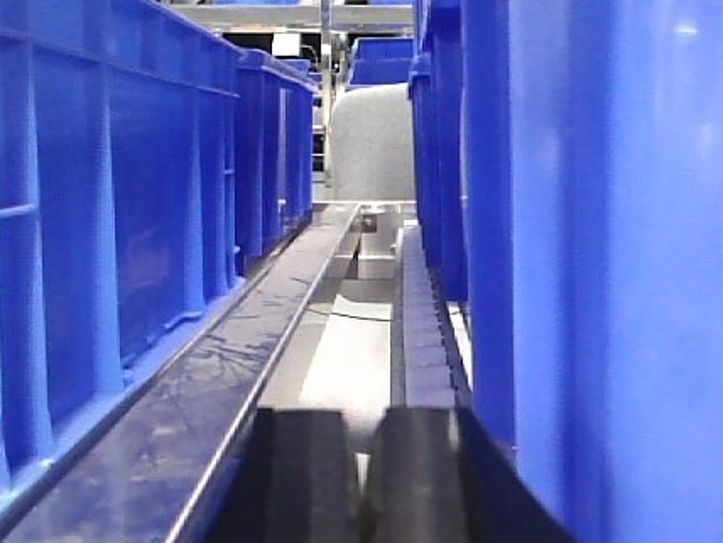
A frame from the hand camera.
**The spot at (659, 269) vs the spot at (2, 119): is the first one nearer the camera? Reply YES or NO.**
YES

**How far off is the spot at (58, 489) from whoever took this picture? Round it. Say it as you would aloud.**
twenty-four centimetres

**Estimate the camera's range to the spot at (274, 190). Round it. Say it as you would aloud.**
eighty-two centimetres

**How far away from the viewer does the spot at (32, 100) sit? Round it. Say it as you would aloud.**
twenty-six centimetres

